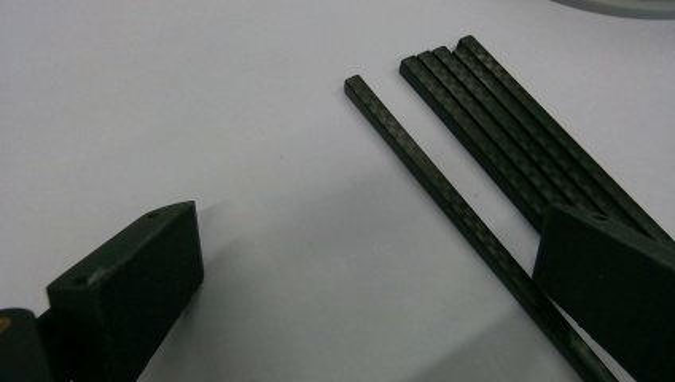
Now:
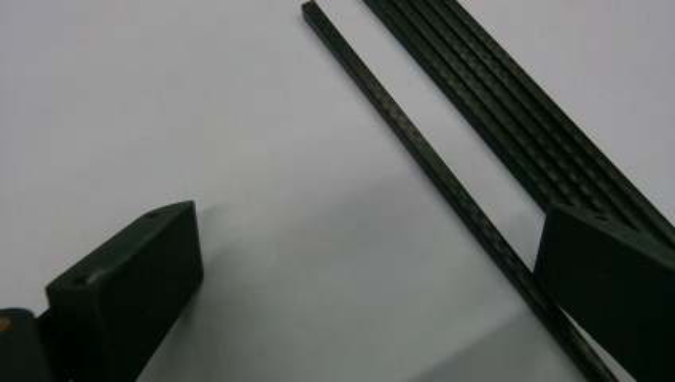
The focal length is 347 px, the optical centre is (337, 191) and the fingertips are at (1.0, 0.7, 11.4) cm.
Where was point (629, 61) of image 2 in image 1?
out of view
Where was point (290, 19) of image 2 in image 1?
[332, 94]
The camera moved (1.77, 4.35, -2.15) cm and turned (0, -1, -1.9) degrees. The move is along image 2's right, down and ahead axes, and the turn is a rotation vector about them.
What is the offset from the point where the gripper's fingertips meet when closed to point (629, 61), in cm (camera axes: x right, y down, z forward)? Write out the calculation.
In image 1: out of view, so can't triangulate
Estimated depth ≈ 13.4 cm
Right of the camera = (x − centre x) × depth ÷ focal length = (629 − 337) × 13.4 ÷ 347 = 11.3 cm
Down from the camera = (y − centre y) × depth ÷ focal length = (61 − 191) × 13.4 ÷ 347 = -5.0 cm
From the fingertips = (right, down, depth) − fingertips = (11.3, -5.0, 13.4) − (1.0, 0.7, 11.4) = (10.3, -5.7, 2.0) cm
Between the fingers? no
